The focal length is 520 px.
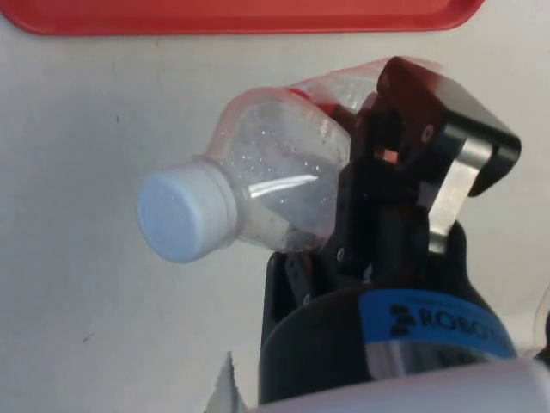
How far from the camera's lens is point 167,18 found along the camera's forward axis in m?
0.379

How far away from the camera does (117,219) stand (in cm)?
47.1

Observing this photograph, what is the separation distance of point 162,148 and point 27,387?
0.321 meters

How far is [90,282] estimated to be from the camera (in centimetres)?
50.4

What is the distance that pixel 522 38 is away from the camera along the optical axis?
0.455 m

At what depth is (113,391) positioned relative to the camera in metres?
0.597

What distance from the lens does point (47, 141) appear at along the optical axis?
417 mm

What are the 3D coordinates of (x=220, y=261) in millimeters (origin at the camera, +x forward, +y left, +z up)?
(524, 57, -46)

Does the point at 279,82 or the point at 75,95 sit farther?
the point at 279,82

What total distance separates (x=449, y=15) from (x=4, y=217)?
402mm

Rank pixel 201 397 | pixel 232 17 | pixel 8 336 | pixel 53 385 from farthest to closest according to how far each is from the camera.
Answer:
1. pixel 201 397
2. pixel 53 385
3. pixel 8 336
4. pixel 232 17

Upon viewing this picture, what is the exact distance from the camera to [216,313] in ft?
1.846

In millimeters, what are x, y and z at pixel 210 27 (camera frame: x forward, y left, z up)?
(382, 48, 137)

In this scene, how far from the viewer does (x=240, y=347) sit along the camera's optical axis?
601 mm

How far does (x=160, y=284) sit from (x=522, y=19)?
0.408m

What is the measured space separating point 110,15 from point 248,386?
1.482 ft

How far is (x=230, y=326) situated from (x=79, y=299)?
161 millimetres

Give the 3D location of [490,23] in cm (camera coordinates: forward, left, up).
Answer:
(44.0, -17.8, 16.0)

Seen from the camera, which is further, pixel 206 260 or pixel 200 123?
pixel 206 260

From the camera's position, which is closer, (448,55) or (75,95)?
(75,95)

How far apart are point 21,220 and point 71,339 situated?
0.152m

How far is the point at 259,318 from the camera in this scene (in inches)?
22.85

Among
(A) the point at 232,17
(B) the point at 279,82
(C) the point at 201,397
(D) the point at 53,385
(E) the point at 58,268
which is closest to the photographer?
(A) the point at 232,17
